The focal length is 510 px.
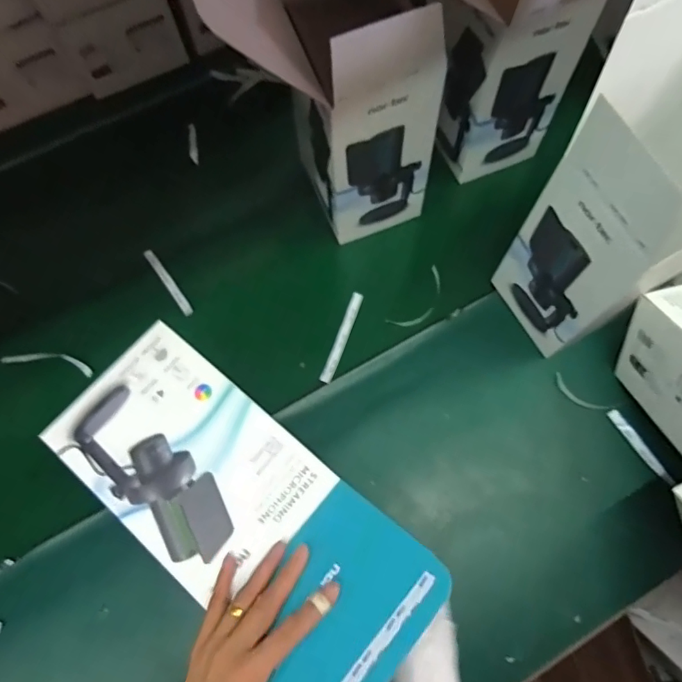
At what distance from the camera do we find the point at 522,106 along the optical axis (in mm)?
614

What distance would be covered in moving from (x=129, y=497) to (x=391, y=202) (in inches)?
17.23

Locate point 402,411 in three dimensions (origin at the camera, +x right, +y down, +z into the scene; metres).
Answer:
(0.071, 0.081, 0.592)

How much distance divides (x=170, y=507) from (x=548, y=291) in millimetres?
419

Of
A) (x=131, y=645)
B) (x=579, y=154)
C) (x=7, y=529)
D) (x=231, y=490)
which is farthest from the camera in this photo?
(x=7, y=529)

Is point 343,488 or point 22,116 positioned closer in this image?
point 343,488

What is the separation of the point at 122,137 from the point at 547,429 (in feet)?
2.487

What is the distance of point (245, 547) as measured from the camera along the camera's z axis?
0.429 m

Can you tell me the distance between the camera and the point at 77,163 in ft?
2.621

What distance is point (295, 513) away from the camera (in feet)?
1.435

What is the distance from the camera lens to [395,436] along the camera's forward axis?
585 millimetres

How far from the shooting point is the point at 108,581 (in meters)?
0.543

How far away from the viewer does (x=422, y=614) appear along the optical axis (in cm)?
33.8

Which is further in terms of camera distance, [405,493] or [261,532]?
[405,493]

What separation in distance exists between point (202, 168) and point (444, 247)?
41.3 cm

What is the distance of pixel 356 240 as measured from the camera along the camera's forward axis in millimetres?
705

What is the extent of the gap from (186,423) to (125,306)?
1.391 feet

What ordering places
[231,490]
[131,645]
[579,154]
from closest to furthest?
[579,154], [231,490], [131,645]

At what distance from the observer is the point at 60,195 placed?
0.787 metres

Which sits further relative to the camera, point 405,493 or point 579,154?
point 405,493

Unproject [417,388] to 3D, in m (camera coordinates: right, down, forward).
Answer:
(0.090, 0.056, 0.599)

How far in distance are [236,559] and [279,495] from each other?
6.1cm

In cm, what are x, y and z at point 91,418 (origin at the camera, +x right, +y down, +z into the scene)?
(-22.9, 7.2, 47.2)
